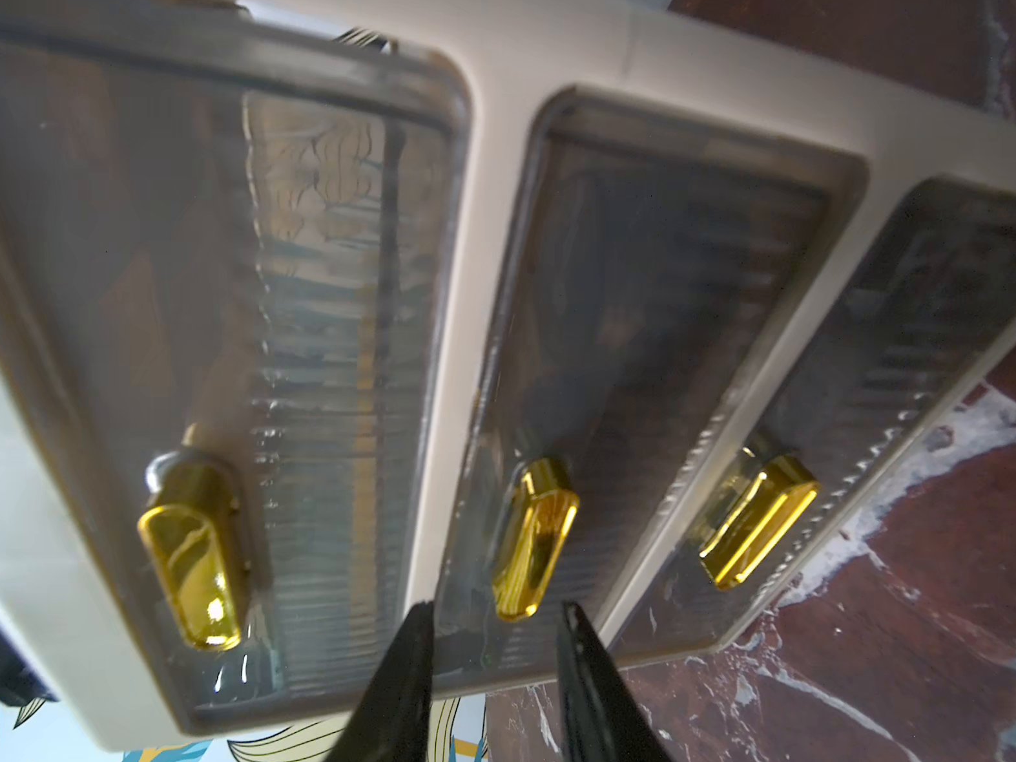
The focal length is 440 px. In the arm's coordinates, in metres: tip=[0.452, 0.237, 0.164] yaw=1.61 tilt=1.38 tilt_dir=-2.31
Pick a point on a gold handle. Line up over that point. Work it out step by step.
Gold handle: at (542, 506)
Where the gripper would land: (962, 598)
Error right in the image ~ 0.003 m
Error up in the image ~ 0.023 m
Image right, in the arm's axes = (cos(yaw), sin(yaw)) = (cos(1.61), sin(1.61)) = (-0.039, 0.999)
Image up, in the arm's axes = (-sin(yaw), cos(yaw)) = (-0.999, -0.039)
Move = error right * image right + error up * image up = 0.003 * (-0.039, 0.999) + 0.023 * (-0.999, -0.039) = (-0.023, 0.002) m
New position = tip + move = (0.452, 0.237) + (-0.023, 0.002) = (0.429, 0.239) m
Length of the move = sqrt((-0.023)**2 + 0.002**2) = 0.023 m
Lined up before the move (within 0.02 m)? 0.023 >= 0.02, so no
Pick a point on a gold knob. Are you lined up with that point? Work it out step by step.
Gold knob: at (767, 503)
Where the gripper would land: (962, 598)
Error right in the image ~ -0.003 m
Error up in the image ~ 0.024 m
Image right, in the arm's axes = (cos(yaw), sin(yaw)) = (cos(1.61), sin(1.61)) = (-0.039, 0.999)
Image up, in the arm's axes = (-sin(yaw), cos(yaw)) = (-0.999, -0.039)
Move = error right * image right + error up * image up = -0.003 * (-0.039, 0.999) + 0.024 * (-0.999, -0.039) = (-0.024, -0.004) m
New position = tip + move = (0.452, 0.237) + (-0.024, -0.004) = (0.428, 0.233) m
Length of the move = sqrt((-0.024)**2 + (-0.004)**2) = 0.024 m
Lined up (within 0.02 m)? 0.024 >= 0.02, so no
